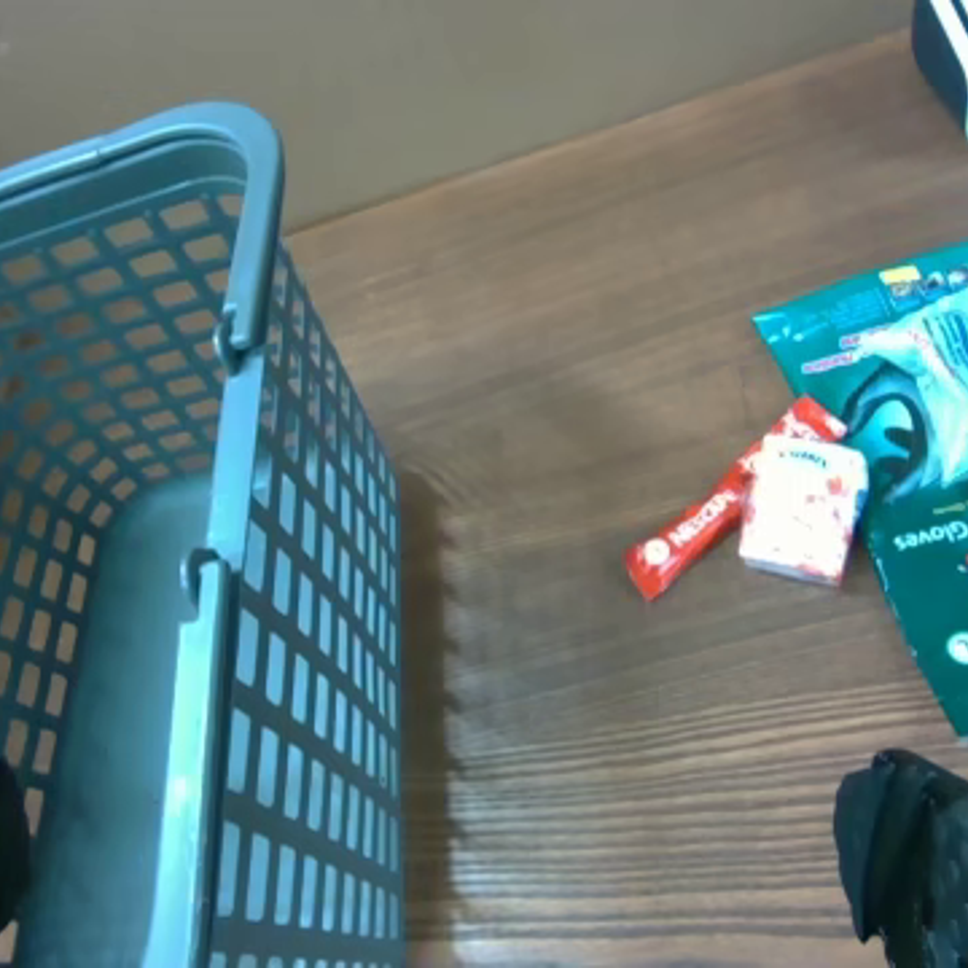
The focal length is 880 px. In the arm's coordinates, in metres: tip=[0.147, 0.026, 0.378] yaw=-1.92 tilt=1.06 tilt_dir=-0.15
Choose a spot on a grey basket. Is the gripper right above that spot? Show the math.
Grey basket: pixel (229, 162)
Spot straight below the gripper: below the picture
Error right in the picture ≈ -0.155 m
Error up in the picture ≈ 0.331 m
Picture right, in the arm's axes = (cos(yaw), sin(yaw)) = (cos(-1.92), sin(-1.92)) = (-0.342, -0.940)
Picture up, in the arm's axes = (-sin(yaw), cos(yaw)) = (0.940, -0.342)
Move = error right · picture right + error up · picture up = -0.155 · (-0.342, -0.940) + 0.331 · (0.940, -0.342) = (0.364, 0.032) m
Goal = tip + move = (0.147, 0.026) + (0.364, 0.032) = (0.511, 0.058) m
Distance to move = √(0.364² + 0.032²) = 0.365 m
Lined up (within 0.02 m)? 0.365 ≥ 0.02, so no
